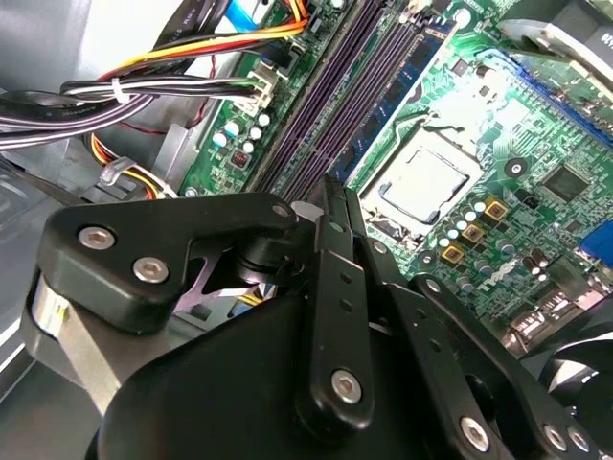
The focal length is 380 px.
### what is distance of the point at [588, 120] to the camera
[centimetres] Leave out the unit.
17.7

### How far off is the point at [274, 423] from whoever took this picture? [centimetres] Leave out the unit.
6.0

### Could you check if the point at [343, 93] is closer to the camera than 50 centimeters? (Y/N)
Y.

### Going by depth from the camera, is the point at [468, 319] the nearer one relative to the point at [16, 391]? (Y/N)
Y.

